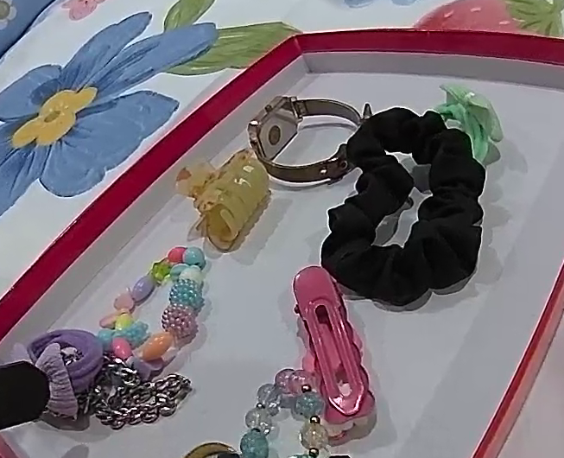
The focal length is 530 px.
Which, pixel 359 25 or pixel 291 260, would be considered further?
pixel 359 25

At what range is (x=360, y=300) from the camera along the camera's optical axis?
0.18 meters

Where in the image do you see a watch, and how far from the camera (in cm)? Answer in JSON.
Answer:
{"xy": [306, 143], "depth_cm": 27.2}

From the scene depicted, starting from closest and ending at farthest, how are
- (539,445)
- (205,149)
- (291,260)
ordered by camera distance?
(539,445), (291,260), (205,149)

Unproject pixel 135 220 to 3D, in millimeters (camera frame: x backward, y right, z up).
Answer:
(-269, -75, 6)

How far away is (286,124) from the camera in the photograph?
27.9 centimetres

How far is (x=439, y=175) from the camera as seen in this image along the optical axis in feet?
0.64

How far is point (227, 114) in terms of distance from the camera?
308 millimetres

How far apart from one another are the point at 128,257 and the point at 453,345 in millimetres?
161

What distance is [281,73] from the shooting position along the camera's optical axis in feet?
1.09

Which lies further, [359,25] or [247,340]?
[359,25]

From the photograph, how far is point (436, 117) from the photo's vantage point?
211 mm

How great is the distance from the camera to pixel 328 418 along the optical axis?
5.65 inches

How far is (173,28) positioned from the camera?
44.6 cm

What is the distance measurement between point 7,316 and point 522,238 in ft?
0.73

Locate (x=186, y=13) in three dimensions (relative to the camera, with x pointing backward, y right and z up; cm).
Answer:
(-45.5, -8.4, 20.0)

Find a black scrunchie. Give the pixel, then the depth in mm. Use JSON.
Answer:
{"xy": [414, 225], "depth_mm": 182}

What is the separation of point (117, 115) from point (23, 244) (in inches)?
4.63

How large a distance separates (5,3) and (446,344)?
65.9 centimetres

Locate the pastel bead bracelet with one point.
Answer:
(293, 432)

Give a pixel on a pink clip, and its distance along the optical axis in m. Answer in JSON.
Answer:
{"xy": [332, 346], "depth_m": 0.163}
